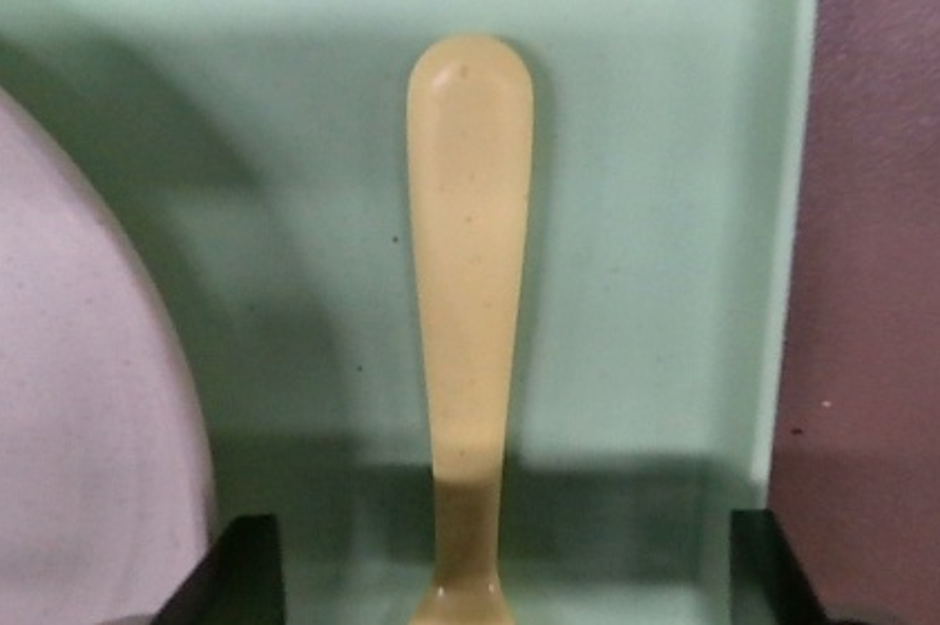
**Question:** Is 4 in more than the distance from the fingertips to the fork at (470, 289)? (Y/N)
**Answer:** Y

